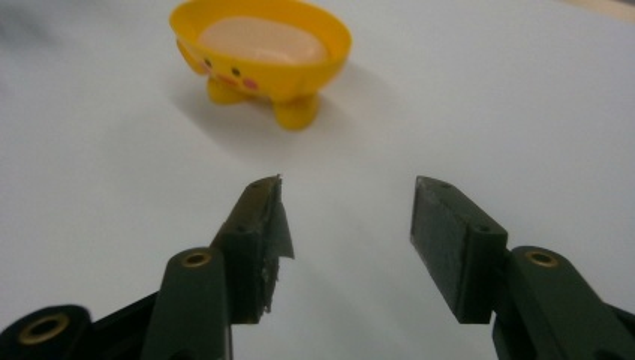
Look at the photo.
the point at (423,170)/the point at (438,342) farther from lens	The point at (423,170)
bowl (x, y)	(262,45)
